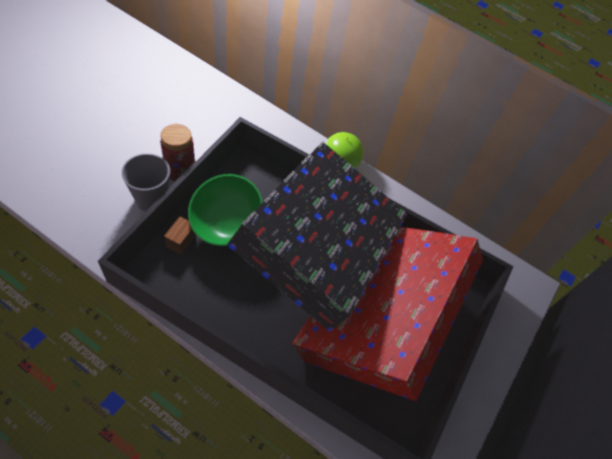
Operator: Is the jar seen at x=177, y=149 nearer than 60 centimeters to the camera or not?
Robot: nope
Operator: Of point x=168, y=201 and the box seen at x=399, y=314, which lies nearer to the camera?
Robot: The box seen at x=399, y=314 is closer.
Operator: Find the distance between the block seen at x=180, y=235 and the jar seen at x=177, y=149.
Robot: 15.8 centimeters
